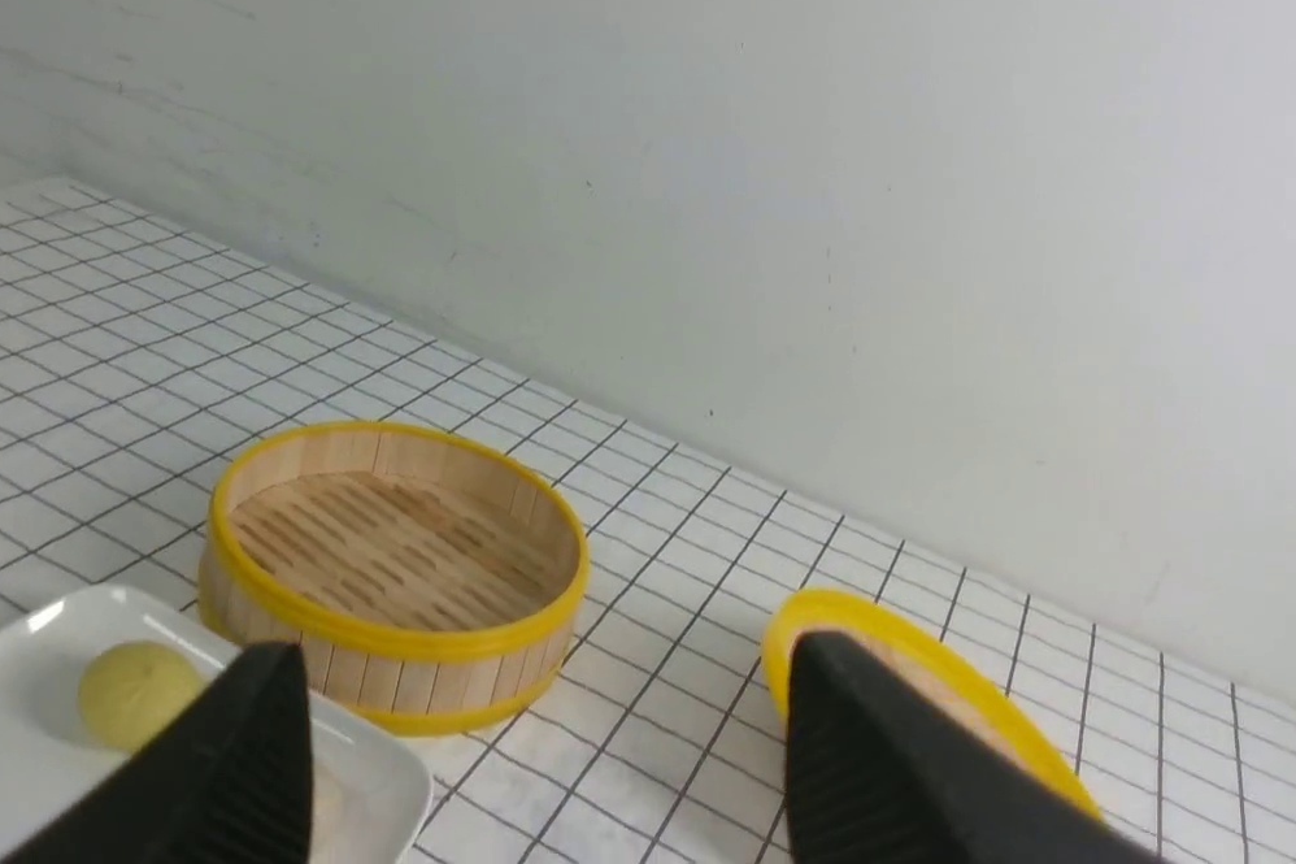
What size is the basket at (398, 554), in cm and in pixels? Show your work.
Actual size ≈ 22.1 cm
Edges: (224, 474), (562, 654)
Size in pixels = √((562 - 224)² + (654 - 474)²) = 383 px
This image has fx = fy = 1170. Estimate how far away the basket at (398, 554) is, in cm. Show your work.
Depth = focal length · actual size / size in pixels = 1170 · 22.1 / 383 = 67.5 cm
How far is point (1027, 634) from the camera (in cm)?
83.4
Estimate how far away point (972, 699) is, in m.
0.717
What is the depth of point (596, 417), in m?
0.998
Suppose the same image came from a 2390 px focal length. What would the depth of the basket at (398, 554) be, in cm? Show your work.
Depth = focal length · actual size / size in pixels = 2390 · 22.1 / 383 = 137.9 cm
